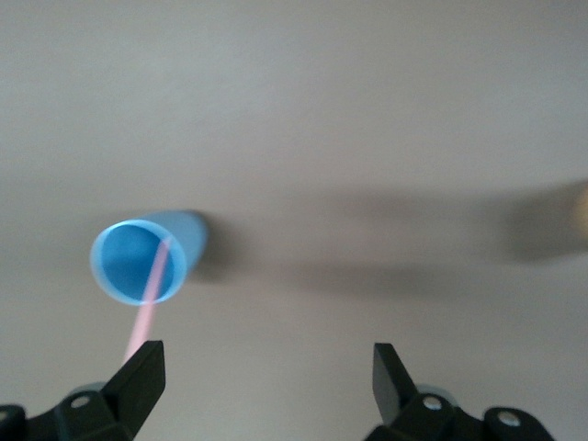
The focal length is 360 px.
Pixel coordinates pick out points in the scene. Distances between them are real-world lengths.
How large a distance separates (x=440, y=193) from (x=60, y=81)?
0.43 metres

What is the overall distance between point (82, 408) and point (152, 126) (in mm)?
339

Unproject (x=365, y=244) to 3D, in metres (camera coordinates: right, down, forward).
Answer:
(0.077, 0.026, 0.400)

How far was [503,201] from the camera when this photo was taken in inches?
14.90

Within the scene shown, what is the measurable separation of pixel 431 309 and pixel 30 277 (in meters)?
0.49

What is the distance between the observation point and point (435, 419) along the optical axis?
97 millimetres

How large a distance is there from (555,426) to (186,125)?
1.863 ft

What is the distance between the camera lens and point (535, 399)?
1.410 ft

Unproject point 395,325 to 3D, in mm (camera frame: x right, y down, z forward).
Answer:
(117, 123, 420)

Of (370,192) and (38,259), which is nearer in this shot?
(370,192)

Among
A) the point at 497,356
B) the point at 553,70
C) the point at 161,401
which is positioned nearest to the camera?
the point at 553,70

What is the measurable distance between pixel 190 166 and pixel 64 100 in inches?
6.09

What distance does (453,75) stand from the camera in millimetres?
354

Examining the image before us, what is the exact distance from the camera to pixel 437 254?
397 mm

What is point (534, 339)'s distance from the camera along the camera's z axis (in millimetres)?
412

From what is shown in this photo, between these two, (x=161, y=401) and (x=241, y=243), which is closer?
(x=241, y=243)

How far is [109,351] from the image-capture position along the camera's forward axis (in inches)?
17.90

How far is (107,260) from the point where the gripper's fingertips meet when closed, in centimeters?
23.5

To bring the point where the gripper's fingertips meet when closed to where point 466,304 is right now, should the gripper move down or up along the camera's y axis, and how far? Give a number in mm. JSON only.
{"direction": "down", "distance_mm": 36}

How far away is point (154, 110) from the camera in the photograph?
38.1cm

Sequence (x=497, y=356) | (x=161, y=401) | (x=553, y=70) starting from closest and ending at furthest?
(x=553, y=70) → (x=497, y=356) → (x=161, y=401)

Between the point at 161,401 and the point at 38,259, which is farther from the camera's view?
the point at 161,401

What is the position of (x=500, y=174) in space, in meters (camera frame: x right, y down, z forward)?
(0.215, -0.051, 0.372)

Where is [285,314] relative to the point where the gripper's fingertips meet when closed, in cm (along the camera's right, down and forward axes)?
(-0.2, 5.1, 26.2)

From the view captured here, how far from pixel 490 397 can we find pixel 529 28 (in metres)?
0.41

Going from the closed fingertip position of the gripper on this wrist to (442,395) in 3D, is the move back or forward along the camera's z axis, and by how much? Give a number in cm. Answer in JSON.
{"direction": "back", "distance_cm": 5.8}

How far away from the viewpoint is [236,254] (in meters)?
0.41
